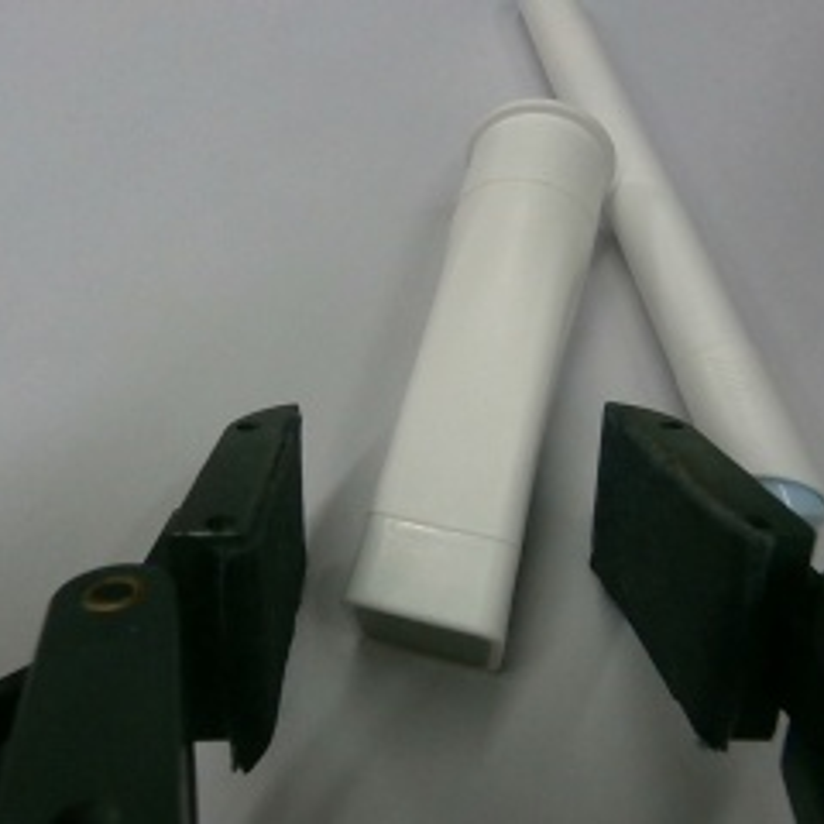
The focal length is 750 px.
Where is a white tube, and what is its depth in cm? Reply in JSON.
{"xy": [430, 592], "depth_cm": 9.4}
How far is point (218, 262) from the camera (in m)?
0.151
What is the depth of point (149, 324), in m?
0.143
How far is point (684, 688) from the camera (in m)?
0.074
